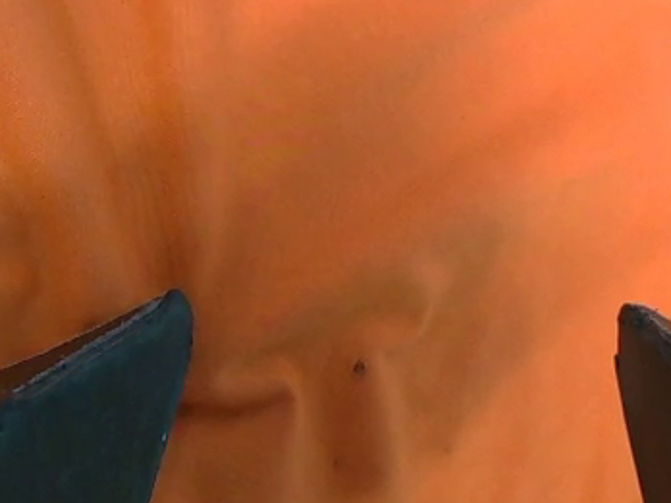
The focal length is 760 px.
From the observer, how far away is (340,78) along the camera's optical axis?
176mm

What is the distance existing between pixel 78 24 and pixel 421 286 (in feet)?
0.312

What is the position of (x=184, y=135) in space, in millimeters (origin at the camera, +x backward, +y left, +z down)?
(-159, 31, -24)

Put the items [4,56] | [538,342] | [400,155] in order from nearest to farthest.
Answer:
[4,56], [400,155], [538,342]

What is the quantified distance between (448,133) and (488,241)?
0.031 metres

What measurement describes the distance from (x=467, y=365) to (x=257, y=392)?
58mm

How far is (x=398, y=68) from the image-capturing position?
0.183 metres

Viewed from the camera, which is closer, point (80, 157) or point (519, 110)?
point (80, 157)

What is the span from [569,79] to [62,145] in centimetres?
13.7

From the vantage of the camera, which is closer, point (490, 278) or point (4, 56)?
point (4, 56)

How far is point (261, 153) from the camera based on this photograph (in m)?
0.166

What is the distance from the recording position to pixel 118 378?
0.124 m

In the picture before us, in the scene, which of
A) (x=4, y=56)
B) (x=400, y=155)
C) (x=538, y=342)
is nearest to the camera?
(x=4, y=56)

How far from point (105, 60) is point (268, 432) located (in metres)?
0.084

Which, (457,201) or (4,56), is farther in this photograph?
(457,201)

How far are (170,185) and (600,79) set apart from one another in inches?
5.19

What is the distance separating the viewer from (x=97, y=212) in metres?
0.151

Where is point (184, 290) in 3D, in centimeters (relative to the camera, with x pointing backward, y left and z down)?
(-15.9, 3.0, 0.8)

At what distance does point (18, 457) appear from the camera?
0.096 metres

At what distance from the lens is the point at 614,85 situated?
21.9 cm

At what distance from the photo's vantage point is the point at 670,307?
23.1 centimetres

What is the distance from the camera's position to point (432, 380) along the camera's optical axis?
18.8cm

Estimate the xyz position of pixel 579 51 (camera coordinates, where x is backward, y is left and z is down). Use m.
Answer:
(-0.212, -0.071, -0.059)
